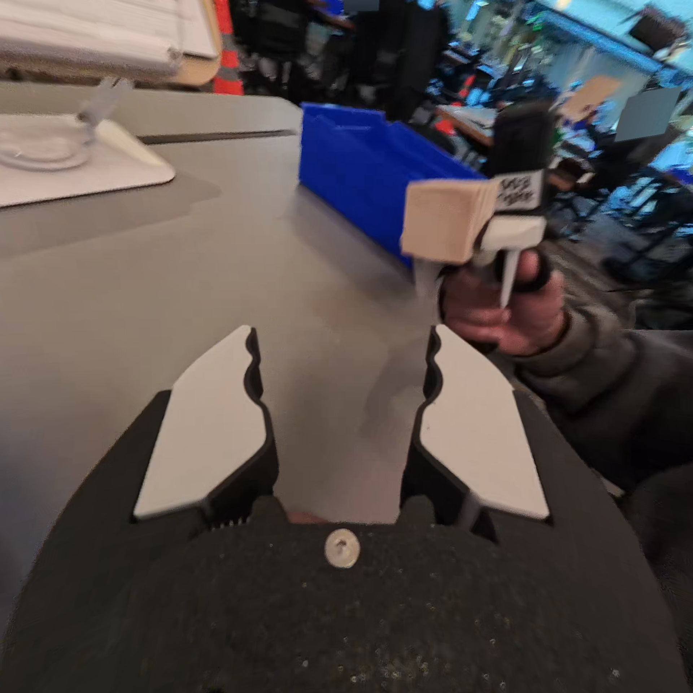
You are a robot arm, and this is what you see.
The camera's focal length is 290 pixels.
Q: Find the distance between the long blue bin @ (360, 165) and the camera.
Options: 10 inches | 6 inches | 25 inches | 16 inches
A: 16 inches
Q: I'd like the distance from the camera to the cube @ (440, 221).
Options: 1 inch | 2 inches | 6 inches | 3 inches
A: 6 inches
Q: Of the two, point (604, 534) and point (290, 68), which is closest to the camera?
Options: point (604, 534) | point (290, 68)
A: point (604, 534)
Q: Distance of point (322, 245) from the lens?
Options: 27 inches | 16 inches | 45 inches | 9 inches
A: 16 inches
Q: In this picture, how far from the camera is point (255, 77)?
Options: 56 inches | 31 inches | 100 inches
A: 100 inches
Q: Depth of point (236, 404) from the viewer?
Options: 2 inches | 1 inch | 7 inches | 3 inches
A: 3 inches
Q: is point (278, 607) further away than 0.9 inches from cam
Options: Yes | No
A: Yes
Q: How far is the cube @ (440, 221) located from the long blue bin @ (360, 165)?
Options: 22 inches | 12 inches | 40 inches
A: 12 inches
